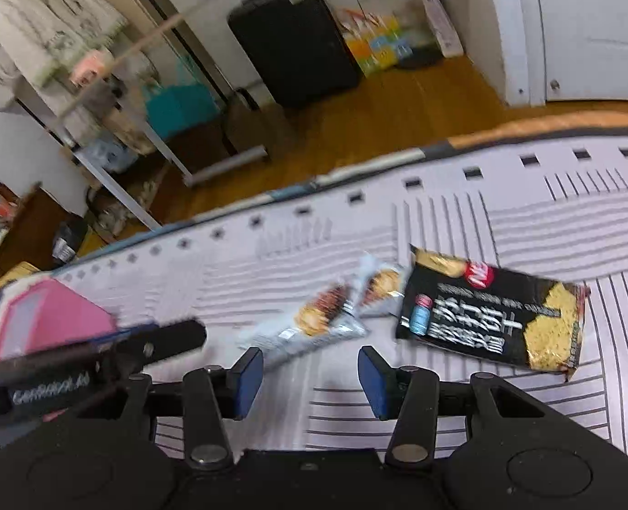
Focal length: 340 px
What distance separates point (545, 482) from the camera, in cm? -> The depth is 4.0 centimeters.
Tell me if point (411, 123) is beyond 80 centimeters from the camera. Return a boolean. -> True
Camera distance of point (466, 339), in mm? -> Looks like 160 millimeters.
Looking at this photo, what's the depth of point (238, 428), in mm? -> That's 219 millimeters.
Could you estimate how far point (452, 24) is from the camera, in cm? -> About 118.0 centimeters from the camera.
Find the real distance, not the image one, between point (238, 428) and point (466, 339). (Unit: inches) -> Estimated: 6.4 inches.
